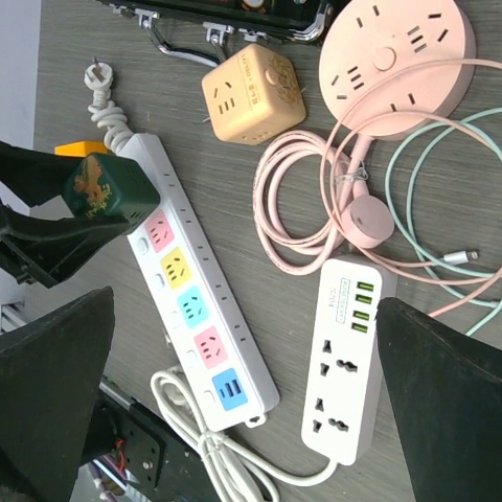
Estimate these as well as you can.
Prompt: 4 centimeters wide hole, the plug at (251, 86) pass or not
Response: No

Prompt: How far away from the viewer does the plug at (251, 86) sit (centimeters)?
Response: It's about 33.3 centimeters away.

